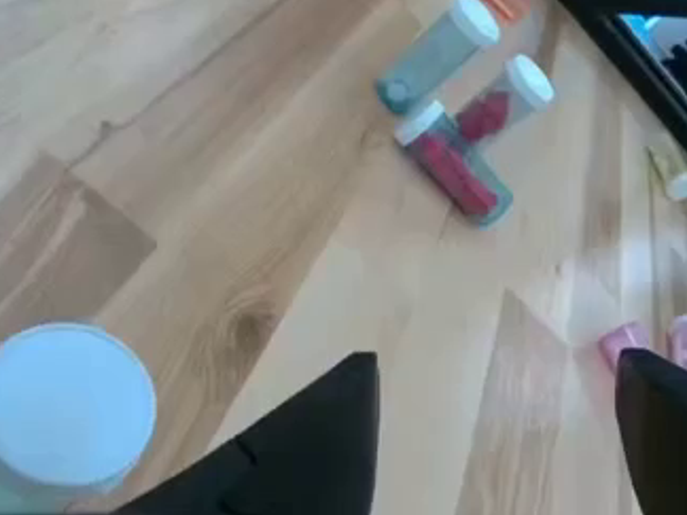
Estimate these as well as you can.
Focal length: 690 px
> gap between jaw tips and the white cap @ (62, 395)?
Looks like 6.7 cm.
